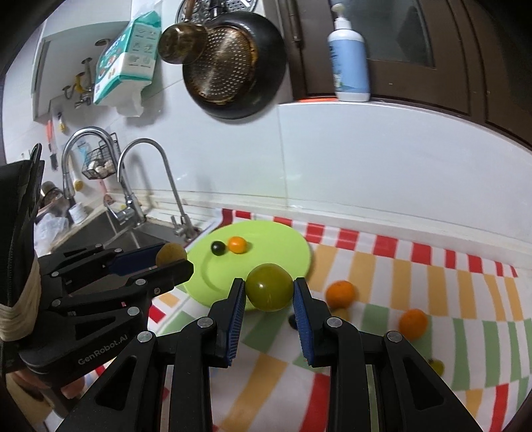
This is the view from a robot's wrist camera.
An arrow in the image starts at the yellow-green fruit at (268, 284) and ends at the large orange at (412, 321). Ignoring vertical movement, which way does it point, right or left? right
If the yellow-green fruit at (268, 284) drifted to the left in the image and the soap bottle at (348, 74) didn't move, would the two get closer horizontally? no
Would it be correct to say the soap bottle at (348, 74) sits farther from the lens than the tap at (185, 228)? no
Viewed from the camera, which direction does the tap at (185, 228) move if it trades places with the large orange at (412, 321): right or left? right
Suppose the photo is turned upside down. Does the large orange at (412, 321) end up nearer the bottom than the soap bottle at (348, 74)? no
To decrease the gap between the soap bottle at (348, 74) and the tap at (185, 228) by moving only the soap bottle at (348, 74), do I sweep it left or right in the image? left
